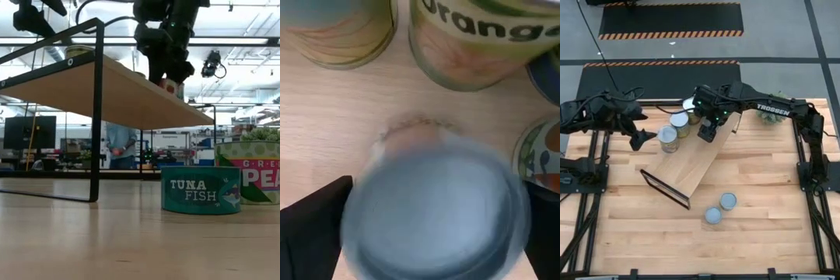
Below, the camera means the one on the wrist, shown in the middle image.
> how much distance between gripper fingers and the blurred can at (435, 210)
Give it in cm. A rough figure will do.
Distance is 2 centimeters.
